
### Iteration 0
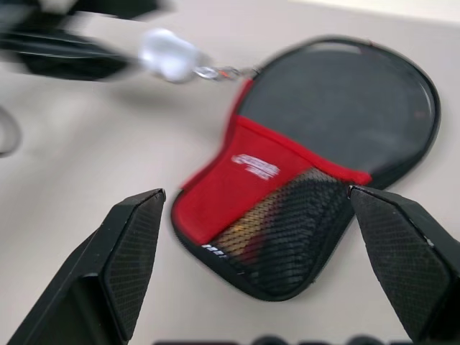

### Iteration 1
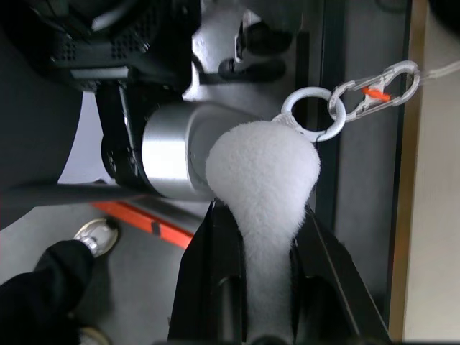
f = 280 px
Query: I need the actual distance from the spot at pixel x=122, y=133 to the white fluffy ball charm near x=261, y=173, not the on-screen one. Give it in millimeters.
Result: 205
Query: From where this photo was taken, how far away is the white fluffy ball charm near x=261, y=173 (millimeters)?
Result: 70
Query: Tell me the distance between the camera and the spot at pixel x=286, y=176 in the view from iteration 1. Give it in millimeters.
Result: 70
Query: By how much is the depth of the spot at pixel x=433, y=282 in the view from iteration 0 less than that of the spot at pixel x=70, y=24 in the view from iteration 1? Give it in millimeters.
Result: 123
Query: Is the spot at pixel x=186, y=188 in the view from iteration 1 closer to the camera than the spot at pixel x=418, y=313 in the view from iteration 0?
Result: No
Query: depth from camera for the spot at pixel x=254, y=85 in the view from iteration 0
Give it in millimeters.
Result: 282
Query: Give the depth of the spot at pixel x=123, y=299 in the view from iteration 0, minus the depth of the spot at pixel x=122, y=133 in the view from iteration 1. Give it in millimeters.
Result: -180
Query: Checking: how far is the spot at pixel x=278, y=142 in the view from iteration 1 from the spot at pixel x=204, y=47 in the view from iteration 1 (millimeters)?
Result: 841
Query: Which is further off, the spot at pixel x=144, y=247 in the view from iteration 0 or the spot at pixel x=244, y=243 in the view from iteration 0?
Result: spot at pixel x=244, y=243 in the view from iteration 0
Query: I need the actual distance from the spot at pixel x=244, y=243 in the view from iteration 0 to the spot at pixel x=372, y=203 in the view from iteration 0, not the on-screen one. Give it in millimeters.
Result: 128
